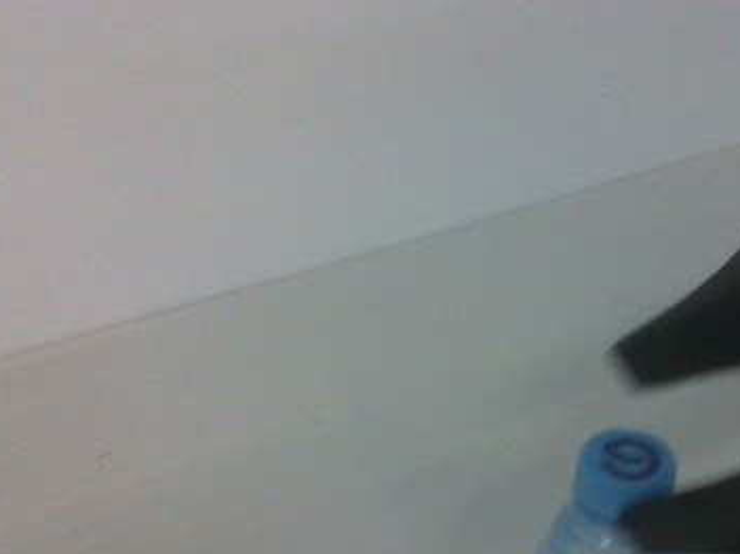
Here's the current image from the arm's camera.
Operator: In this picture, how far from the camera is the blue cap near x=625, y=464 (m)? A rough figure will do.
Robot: 0.30 meters.
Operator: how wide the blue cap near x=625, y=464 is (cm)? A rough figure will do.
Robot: 3 centimeters.
